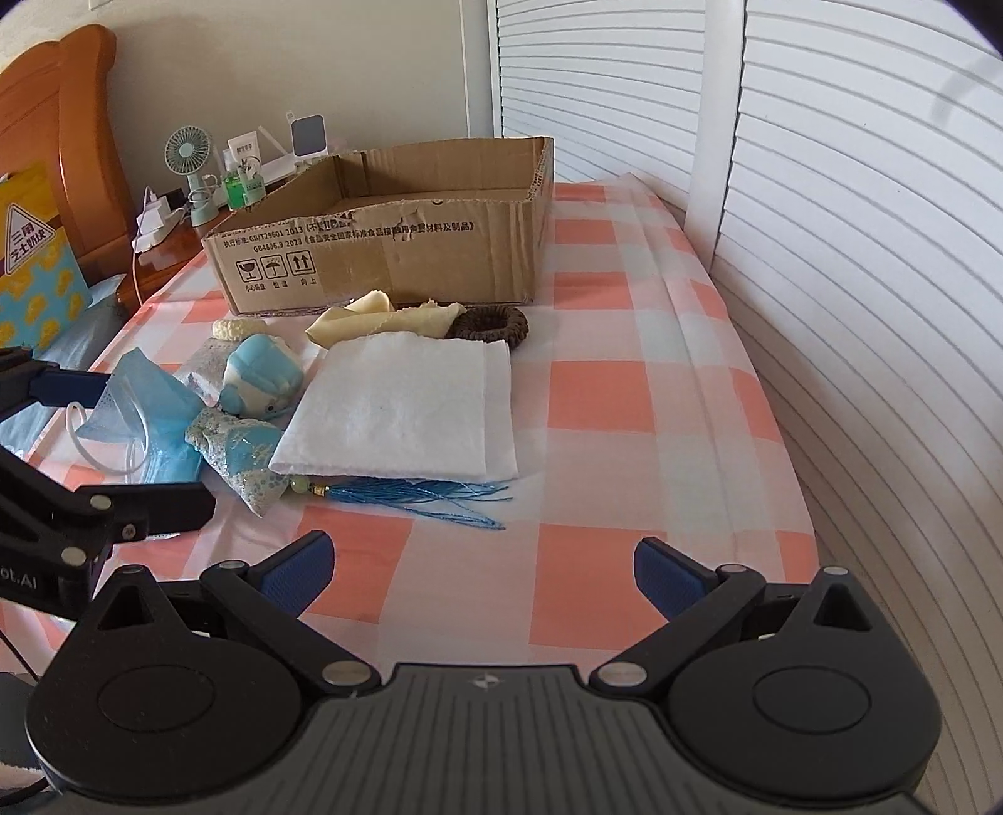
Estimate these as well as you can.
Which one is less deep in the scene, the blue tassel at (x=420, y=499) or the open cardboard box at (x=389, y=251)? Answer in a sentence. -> The blue tassel is the nearer one.
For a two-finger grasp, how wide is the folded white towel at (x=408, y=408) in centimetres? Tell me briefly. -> Just about 11 cm.
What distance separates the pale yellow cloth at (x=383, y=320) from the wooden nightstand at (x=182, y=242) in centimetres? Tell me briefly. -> Close to 72 cm.
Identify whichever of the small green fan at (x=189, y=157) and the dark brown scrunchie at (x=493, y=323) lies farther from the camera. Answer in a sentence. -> It would be the small green fan.
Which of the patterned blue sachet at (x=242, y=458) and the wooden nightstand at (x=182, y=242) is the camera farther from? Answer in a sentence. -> It would be the wooden nightstand.
